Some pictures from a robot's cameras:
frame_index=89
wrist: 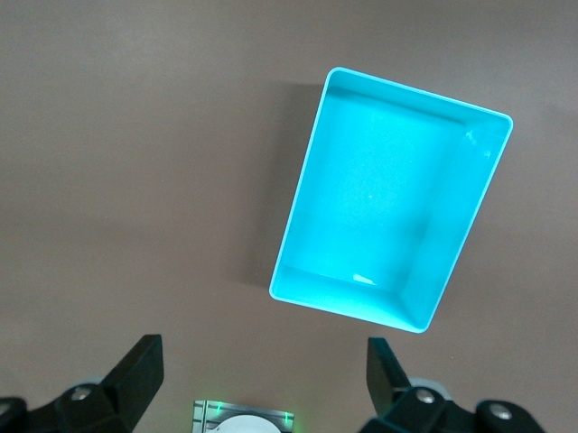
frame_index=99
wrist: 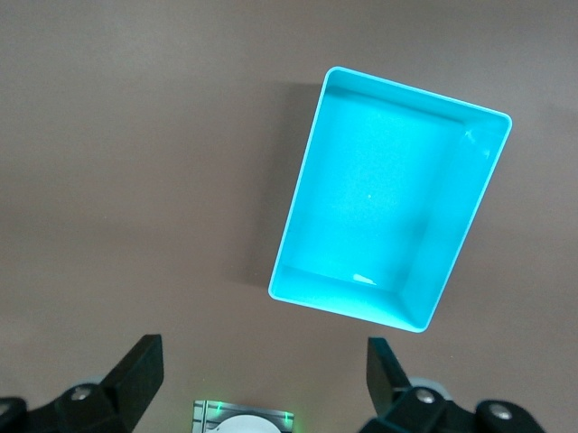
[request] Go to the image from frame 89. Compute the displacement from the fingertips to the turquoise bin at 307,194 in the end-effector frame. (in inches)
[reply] 1.6 in right, 2.0 in up, 15.9 in forward
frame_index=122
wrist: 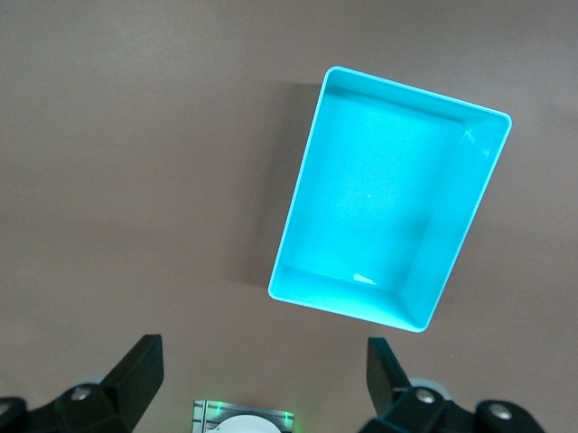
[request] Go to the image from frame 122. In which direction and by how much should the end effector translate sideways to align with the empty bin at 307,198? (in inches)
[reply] 1.6 in right
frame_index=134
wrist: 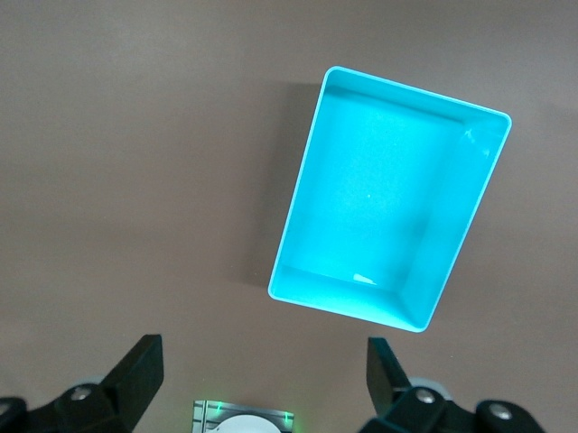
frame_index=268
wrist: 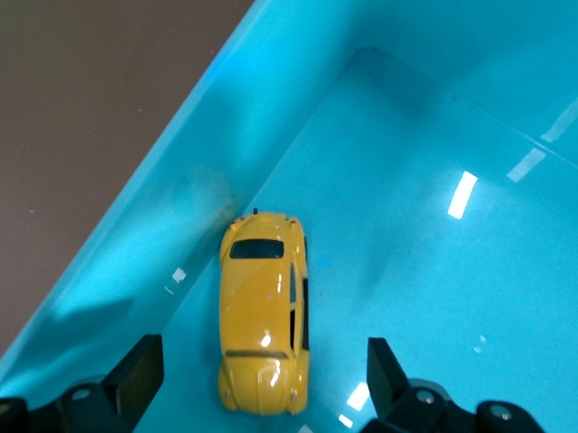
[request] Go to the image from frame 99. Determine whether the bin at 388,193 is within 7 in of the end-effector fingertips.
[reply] no
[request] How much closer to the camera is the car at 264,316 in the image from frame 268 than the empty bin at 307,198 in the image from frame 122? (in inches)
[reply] 15.6 in
